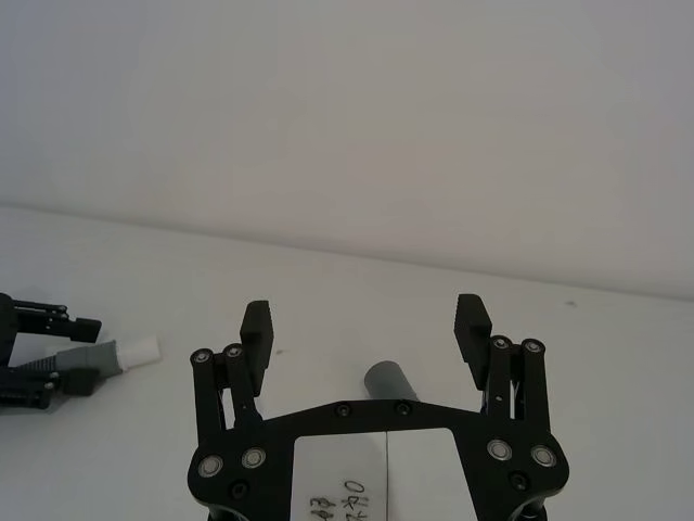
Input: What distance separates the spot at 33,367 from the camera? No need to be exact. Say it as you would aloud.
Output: eleven inches
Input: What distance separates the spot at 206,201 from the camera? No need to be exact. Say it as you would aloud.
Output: nineteen inches
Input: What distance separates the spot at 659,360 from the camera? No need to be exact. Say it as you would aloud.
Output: thirteen inches
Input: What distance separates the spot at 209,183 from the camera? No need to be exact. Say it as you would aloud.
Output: eighteen inches
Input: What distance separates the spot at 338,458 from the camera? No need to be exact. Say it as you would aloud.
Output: four inches
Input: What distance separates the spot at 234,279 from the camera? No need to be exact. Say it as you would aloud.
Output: sixteen inches
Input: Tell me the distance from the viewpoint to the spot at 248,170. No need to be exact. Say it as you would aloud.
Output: seventeen inches
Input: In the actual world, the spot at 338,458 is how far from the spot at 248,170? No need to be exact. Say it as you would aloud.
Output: fifteen inches
